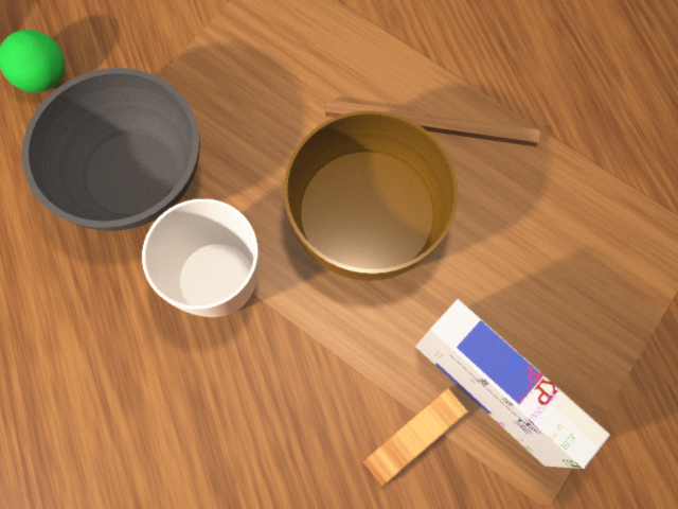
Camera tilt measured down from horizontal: 73°
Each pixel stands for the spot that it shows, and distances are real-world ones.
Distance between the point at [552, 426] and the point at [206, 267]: 22 centimeters
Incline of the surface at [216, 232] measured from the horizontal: 80°
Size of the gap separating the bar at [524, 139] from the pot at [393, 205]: 2 centimeters
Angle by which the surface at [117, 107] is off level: 60°
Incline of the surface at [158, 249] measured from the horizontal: 85°
